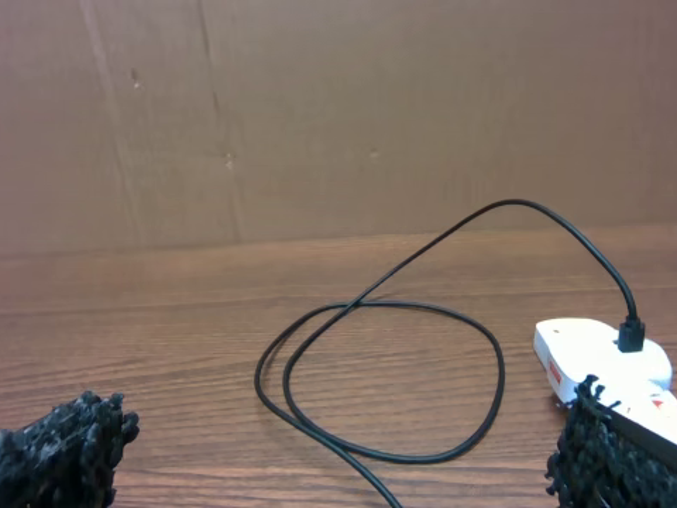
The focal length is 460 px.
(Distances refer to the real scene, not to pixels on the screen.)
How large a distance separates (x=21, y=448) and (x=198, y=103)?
0.574 meters

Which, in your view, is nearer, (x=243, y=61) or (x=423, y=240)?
(x=243, y=61)

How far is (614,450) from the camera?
7.8cm

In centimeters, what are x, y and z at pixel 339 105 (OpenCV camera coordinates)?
(0.1, -18.6, 57.3)

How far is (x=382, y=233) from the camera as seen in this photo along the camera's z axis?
0.641 m

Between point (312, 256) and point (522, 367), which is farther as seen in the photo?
point (312, 256)

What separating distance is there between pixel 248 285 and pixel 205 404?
0.628 ft

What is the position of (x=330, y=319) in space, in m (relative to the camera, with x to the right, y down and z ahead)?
(-0.007, 0.065, 0.458)

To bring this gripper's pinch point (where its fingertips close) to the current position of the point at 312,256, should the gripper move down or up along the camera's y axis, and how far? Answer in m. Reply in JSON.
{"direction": "up", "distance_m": 0.032}

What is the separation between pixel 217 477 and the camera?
305 mm

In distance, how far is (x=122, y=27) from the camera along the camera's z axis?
547 millimetres

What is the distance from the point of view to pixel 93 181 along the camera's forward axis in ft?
2.072

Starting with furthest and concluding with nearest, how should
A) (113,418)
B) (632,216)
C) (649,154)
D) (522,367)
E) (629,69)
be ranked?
1. (632,216)
2. (649,154)
3. (629,69)
4. (522,367)
5. (113,418)

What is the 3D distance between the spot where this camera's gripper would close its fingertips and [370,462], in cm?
23.7

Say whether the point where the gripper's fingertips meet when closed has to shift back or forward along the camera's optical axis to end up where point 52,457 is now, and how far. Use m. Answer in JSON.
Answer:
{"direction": "back", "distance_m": 0.022}

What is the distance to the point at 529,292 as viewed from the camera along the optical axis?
0.476 metres

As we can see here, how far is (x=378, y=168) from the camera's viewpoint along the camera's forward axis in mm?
604

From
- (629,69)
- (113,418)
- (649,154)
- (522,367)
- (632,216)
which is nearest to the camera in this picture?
(113,418)

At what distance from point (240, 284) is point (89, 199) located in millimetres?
276

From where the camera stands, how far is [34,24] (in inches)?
21.63

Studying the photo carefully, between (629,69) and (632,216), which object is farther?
(632,216)

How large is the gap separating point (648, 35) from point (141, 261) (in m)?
0.688

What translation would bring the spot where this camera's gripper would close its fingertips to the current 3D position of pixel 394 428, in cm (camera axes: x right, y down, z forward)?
(3.9, 9.1, 23.5)

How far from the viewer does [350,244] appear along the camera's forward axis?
24.37 inches

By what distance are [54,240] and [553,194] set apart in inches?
27.95

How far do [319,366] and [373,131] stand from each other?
1.047 feet

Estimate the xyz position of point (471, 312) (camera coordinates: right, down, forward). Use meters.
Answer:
(0.133, 0.058, 0.453)
